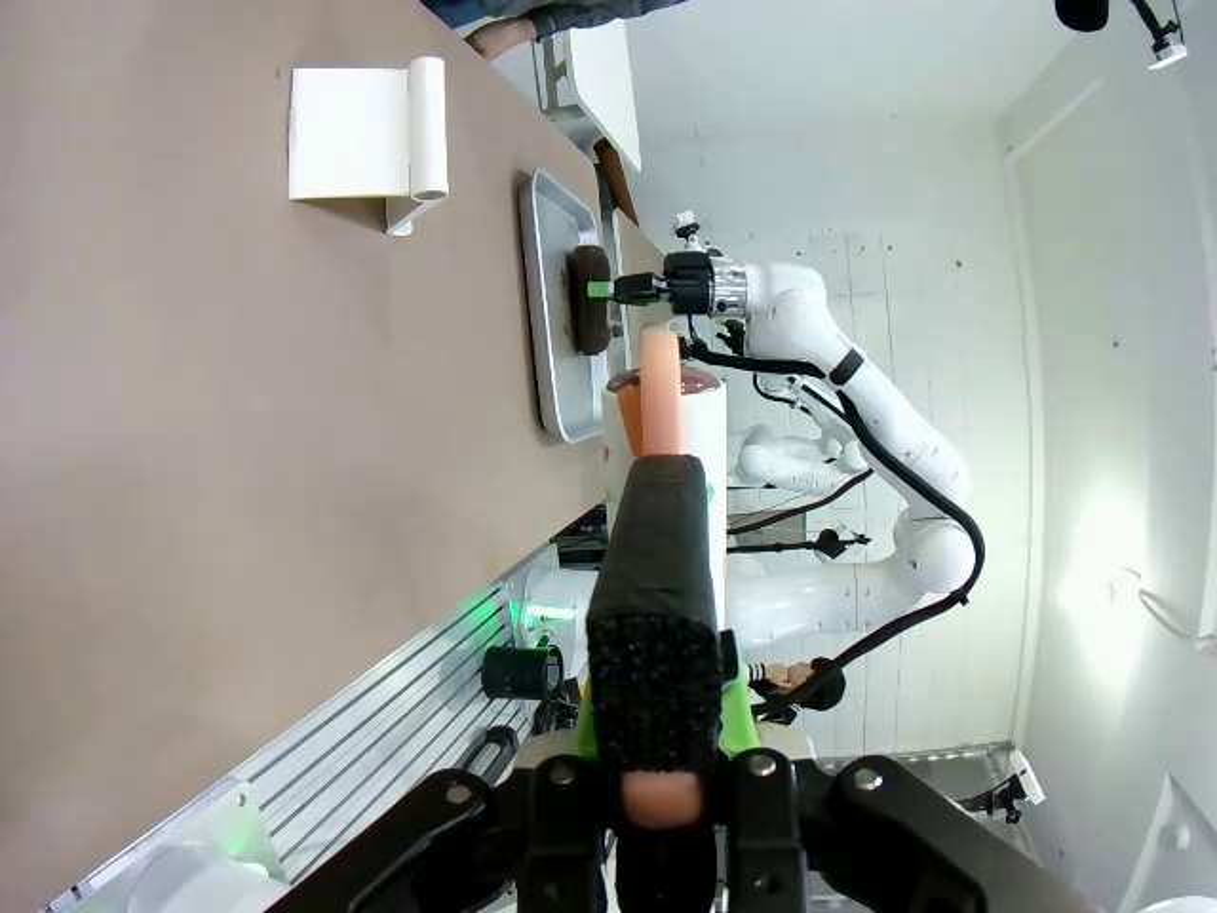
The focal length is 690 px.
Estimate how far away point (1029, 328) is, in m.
3.26
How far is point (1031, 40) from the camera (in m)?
2.14
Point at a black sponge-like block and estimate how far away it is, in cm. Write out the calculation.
Pixel: (590, 261)
Edge pixels: (588, 246), (588, 354)
Apparent span = 354 - 246 = 108 px
True span ~ 16.3 cm
Depth = focal length * true span / apparent span = 690 * 16.3 / 108 = 104.1 cm
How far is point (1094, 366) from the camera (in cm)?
257.9
